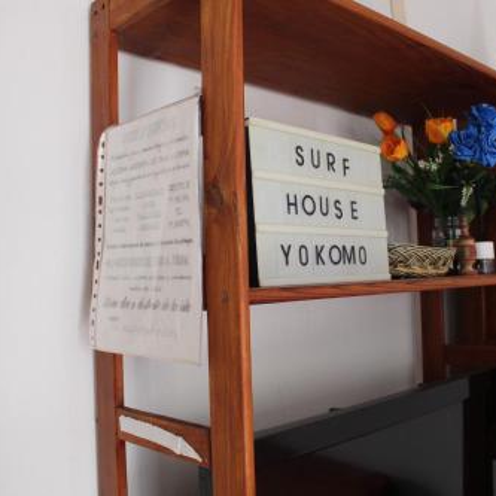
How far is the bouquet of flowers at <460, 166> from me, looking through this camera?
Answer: 4.7 feet
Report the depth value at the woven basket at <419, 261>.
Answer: 4.3 feet
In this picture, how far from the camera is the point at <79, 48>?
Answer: 3.9 feet
